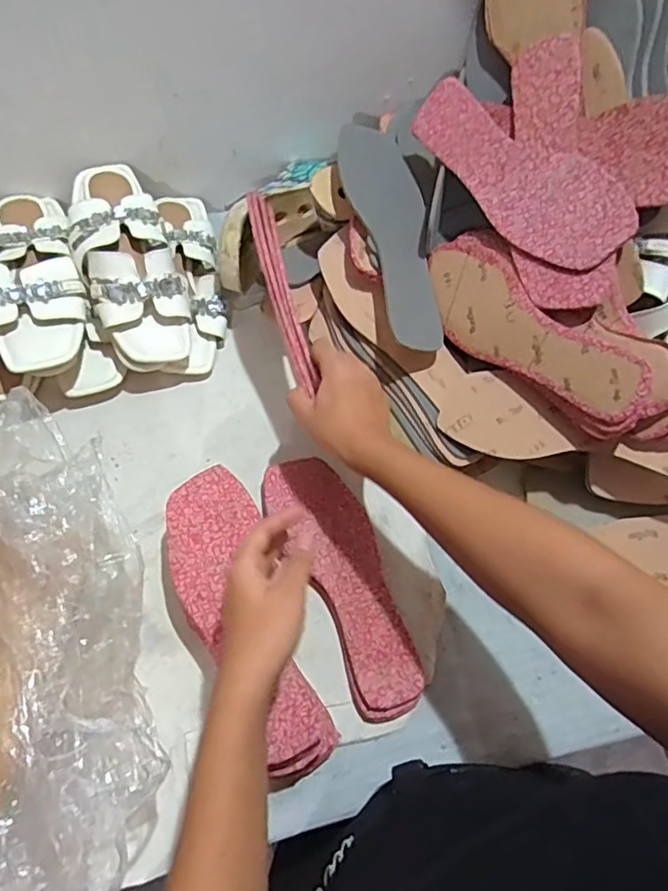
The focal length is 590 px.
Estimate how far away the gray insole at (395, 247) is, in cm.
59.1
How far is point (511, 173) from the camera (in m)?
0.535
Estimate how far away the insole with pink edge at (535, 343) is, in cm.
54.1
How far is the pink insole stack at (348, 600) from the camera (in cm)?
55.7
